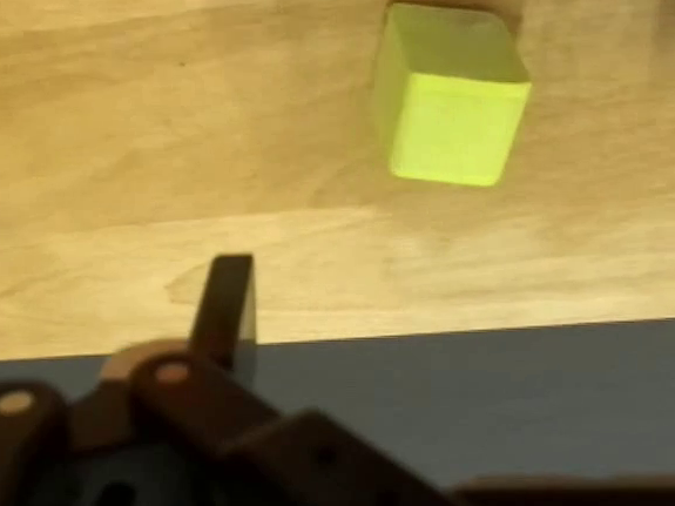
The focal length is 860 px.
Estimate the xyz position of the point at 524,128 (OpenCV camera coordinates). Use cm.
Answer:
(5.2, -3.5, 24.0)

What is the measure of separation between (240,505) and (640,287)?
0.225m

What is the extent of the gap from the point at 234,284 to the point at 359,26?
0.334 ft

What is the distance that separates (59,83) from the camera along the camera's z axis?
0.239 meters

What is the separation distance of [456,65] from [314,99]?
0.173 feet

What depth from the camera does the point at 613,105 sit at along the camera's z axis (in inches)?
9.16

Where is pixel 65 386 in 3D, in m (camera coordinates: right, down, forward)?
(-0.113, 0.055, 0.361)

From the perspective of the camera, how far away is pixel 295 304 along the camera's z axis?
310 millimetres

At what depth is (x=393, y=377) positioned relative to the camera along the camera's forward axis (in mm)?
357

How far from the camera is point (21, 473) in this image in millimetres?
95

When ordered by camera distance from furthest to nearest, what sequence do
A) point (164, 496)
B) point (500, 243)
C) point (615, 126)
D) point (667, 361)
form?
1. point (667, 361)
2. point (500, 243)
3. point (615, 126)
4. point (164, 496)

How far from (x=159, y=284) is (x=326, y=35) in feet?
0.405

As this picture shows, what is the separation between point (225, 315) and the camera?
0.132m

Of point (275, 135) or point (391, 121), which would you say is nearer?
point (391, 121)

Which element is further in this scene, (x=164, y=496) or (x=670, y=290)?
(x=670, y=290)

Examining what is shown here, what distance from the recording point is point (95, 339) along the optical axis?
33.4 cm

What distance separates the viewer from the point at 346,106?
23.9 centimetres

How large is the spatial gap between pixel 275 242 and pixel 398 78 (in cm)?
9.6

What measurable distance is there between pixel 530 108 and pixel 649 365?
0.163 m

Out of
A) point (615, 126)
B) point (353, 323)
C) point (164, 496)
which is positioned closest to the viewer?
point (164, 496)

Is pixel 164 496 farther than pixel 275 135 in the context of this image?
No

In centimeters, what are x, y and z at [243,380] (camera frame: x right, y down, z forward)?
(-1.4, 1.9, 12.8)

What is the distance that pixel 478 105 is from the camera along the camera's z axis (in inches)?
7.83
